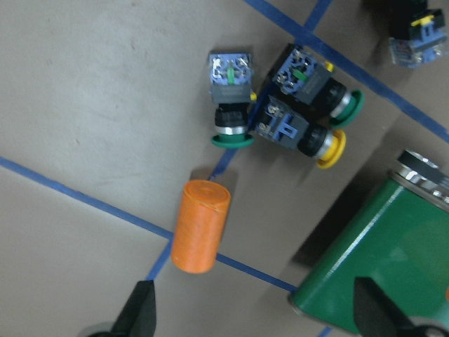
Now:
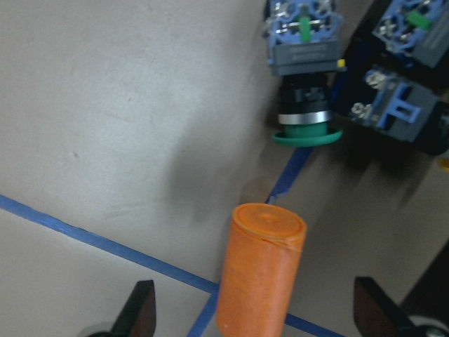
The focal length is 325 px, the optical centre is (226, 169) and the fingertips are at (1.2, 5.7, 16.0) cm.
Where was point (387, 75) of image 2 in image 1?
[279, 108]
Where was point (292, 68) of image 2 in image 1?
[222, 99]
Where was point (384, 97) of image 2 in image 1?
[276, 121]
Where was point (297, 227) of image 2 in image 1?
[224, 197]
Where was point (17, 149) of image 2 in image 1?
[35, 135]
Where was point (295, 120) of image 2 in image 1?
[224, 131]
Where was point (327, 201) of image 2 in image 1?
[248, 180]
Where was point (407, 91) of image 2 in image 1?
[290, 118]
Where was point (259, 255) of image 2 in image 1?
[198, 214]
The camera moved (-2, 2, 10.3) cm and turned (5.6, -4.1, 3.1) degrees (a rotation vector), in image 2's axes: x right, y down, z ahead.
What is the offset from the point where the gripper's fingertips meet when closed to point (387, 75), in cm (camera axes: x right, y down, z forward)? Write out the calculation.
Same point in image 1: (279, 108)
Lens distortion: small
With the camera's turn undone = (279, 108) rotated by (-5.6, 4.1, -3.1) degrees = (300, 136)
Parallax in x = 300 − 387 = -87 px
Pixels from centre = 300 − 226 = 74 px
Depth = (focal length × move right − pixels from centre × move ahead) / parallax = (325 × (-2) − 74 × 10.3) / (-87) = (-650 − 762.2) / (-87) = -1412.2 / (-87) = 16.2 cm
Right of the camera = (x − centre x) × depth / focal length = (387 − 226) × 16.2 / 325 = 8.0 cm
Down from the camera = (y − centre y) × depth / focal length = (75 − 169) × 16.2 / 325 = -4.7 cm
From the fingertips = (right, down, depth) − fingertips = (8.0, -4.7, 16.2) − (1.2, 5.7, 16.0) = (6.8, -10.4, 0.2) cm
Between the fingers? no
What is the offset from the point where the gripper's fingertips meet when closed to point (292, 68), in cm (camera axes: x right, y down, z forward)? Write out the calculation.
Same point in image 1: (222, 99)
Lens distortion: small
With the camera's turn undone = (222, 99) rotated by (-5.6, 4.1, -3.1) degrees = (242, 131)
Parallax in y = 131 − 68 = 63 px
Pixels from centre = 131 − 169 = -38 px
Depth = (focal length × move down − pixels from centre × move ahead) / parallax = (325 × 2 − (-38) × 10.3) / 63 = (650 − (-391.4)) / 63 = 1041.4 / 63 = 16.5 cm
Right of the camera = (x − centre x) × depth / focal length = (292 − 226) × 16.5 / 325 = 3.4 cm
Down from the camera = (y − centre y) × depth / focal length = (68 − 169) × 16.5 / 325 = -5.1 cm
From the fingertips = (right, down, depth) − fingertips = (3.4, -5.1, 16.5) − (1.2, 5.7, 16.0) = (2.2, -10.8, 0.5) cm
Between the fingers? no
